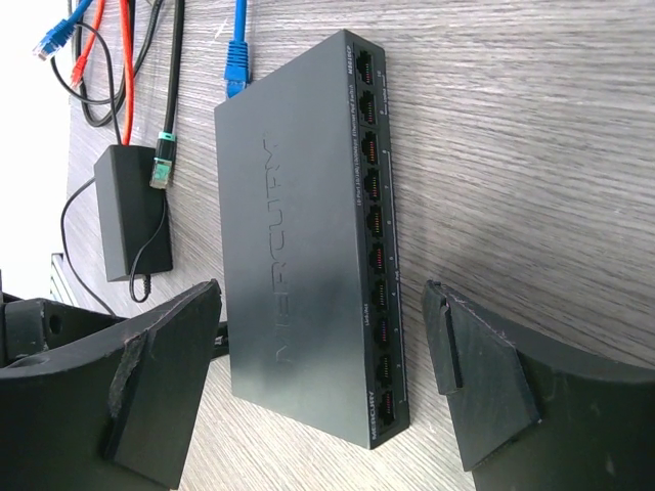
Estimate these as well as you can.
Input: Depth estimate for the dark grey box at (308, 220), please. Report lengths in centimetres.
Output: Maybe 16.8 cm.
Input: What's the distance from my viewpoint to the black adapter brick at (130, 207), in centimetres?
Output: Its depth is about 31.3 cm.
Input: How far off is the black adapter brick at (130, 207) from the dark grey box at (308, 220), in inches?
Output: Around 8.2 in, point to point.
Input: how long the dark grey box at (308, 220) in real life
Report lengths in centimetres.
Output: Somewhere around 15.6 cm.
